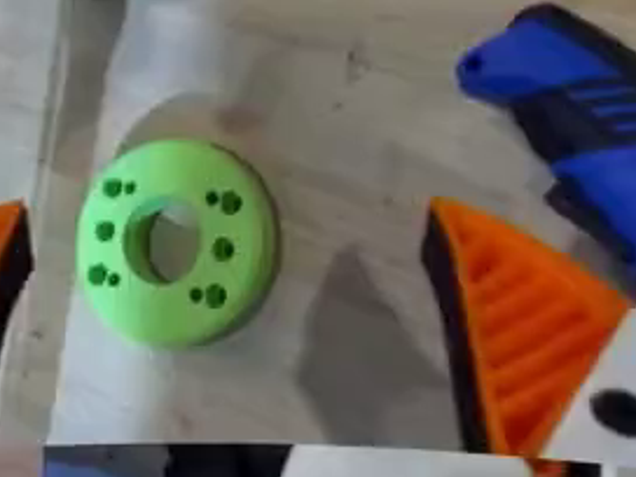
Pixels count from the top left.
> What's the z-distance of the lime disc at (178, 239) from the camera?
(a) 14.5 inches
(b) 22.4 inches
a
> Could you estimate how much farther the spot at pixel (370, 429) is from the camera than the spot at pixel (571, 150)?
(a) 0.5 inches
(b) 1.0 inches
(c) 1.9 inches
c
> How far is the spot at pixel (370, 429) located from the lime disc at (178, 239)?
(a) 7.8 inches
(b) 4.3 inches
b
> I want to know how far the spot at pixel (127, 167) is from the camera.
(a) 14.2 inches
(b) 42.6 inches
(c) 24.6 inches
(d) 73.9 inches
a
> How far off is the spot at pixel (127, 167) from the spot at pixel (417, 87)?
(a) 2.8 inches
(b) 4.9 inches
b
> How far away from the viewer does the spot at pixel (433, 50) sit?
(a) 20.9 inches
(b) 8.7 inches
(c) 5.6 inches
(d) 13.5 inches
d
> How far off is the spot at pixel (251, 429) from whoever took this picture?
(a) 14.0 inches
(b) 28.8 inches
a
